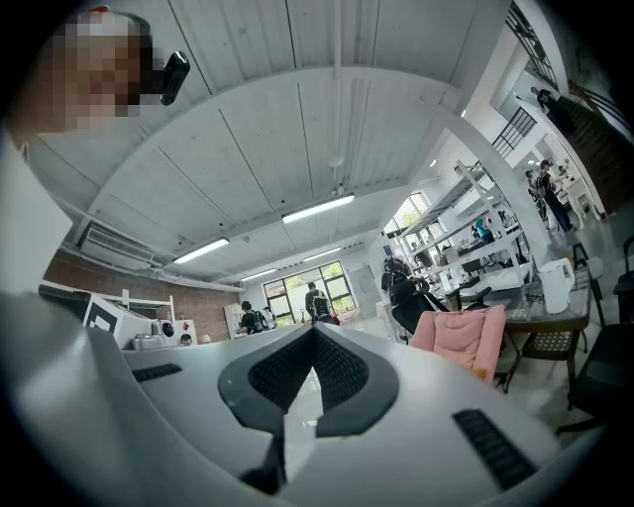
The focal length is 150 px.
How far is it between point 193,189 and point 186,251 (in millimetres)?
1734

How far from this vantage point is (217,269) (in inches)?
160.02

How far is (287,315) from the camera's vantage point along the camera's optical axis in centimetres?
538.4

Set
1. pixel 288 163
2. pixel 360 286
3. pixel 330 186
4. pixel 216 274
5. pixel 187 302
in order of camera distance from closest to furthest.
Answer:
pixel 288 163 < pixel 330 186 < pixel 187 302 < pixel 216 274 < pixel 360 286

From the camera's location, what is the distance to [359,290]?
5.252 metres

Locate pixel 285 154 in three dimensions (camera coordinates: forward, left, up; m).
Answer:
(1.587, 0.373, 1.156)

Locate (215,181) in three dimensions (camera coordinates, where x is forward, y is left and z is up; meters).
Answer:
(1.569, 1.275, 0.880)

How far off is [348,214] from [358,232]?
103.4cm

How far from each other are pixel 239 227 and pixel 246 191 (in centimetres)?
85.3

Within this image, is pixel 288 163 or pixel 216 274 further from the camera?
pixel 216 274

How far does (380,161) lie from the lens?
2097 mm

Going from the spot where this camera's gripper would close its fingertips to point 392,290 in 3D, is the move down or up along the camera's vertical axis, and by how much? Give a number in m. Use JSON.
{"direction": "down", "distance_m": 0.322}

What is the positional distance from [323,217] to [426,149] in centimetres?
234.9

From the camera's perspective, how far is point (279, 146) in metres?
1.453

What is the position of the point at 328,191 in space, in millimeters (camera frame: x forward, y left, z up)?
(2487, -197, 1044)

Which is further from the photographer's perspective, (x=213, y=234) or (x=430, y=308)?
(x=213, y=234)

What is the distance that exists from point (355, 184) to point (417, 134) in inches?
51.65

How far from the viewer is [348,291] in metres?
5.409

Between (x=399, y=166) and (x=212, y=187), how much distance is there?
3009 mm

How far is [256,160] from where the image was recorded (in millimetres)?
1535

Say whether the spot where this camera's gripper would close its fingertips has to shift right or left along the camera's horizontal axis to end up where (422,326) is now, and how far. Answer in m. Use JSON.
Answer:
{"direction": "right", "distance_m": 0.765}

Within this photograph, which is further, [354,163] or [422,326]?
[354,163]

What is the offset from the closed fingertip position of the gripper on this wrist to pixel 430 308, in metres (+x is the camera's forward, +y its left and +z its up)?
(1.073, -1.090, -0.491)

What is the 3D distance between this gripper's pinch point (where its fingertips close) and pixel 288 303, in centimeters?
583.3

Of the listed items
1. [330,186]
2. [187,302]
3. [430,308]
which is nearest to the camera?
[430,308]

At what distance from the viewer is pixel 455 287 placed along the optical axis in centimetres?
202.5

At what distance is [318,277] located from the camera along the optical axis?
5754mm
